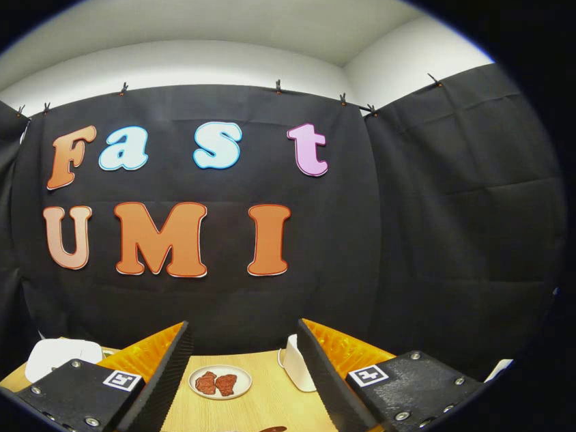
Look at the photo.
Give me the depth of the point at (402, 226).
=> 33.9 in.
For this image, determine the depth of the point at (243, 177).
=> 31.9 in.
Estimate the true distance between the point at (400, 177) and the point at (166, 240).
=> 40.4 in.
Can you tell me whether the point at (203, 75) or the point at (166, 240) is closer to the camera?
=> The point at (166, 240).
